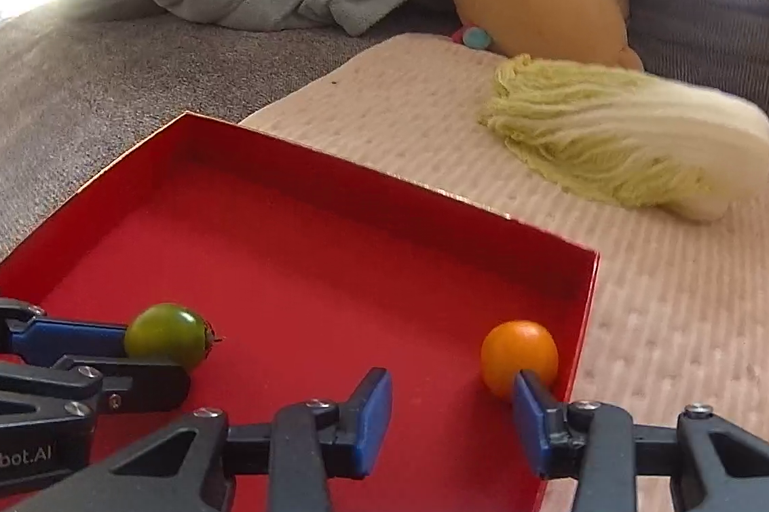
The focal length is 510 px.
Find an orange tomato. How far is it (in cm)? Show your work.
Position in the image: (519, 356)
Opposite edges: (479, 370), (556, 346)
Size in pixels = √((556 - 479)² + (370 - 346)²) = 81 px
True size ≈ 3.0 cm
Distance = focal length × true size / size in pixels = 510 × 3.0 / 81 = 18.9 cm
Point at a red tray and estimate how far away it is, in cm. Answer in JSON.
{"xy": [317, 243], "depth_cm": 24.4}
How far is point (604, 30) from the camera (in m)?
0.421
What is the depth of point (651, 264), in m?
0.268
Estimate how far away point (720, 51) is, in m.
0.413
